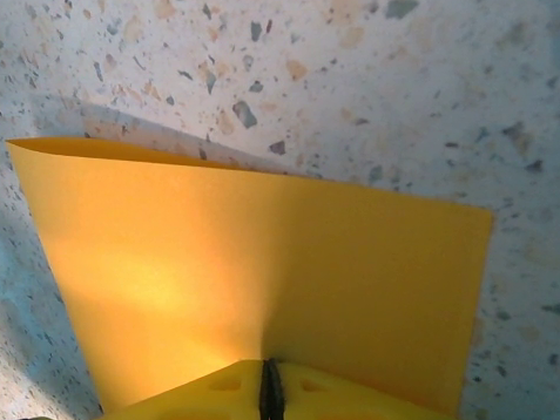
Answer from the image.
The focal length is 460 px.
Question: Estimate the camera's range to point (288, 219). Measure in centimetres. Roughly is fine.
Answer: 7 cm

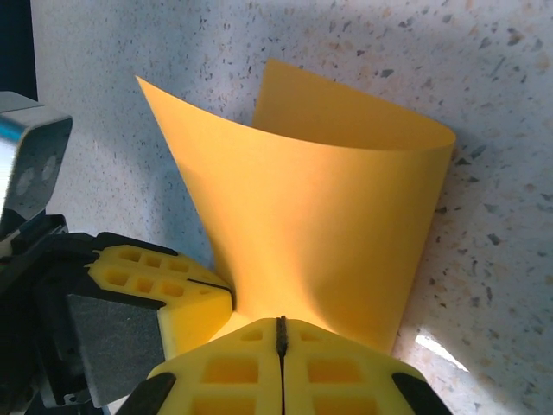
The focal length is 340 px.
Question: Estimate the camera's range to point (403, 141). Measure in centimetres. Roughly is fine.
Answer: 9 cm

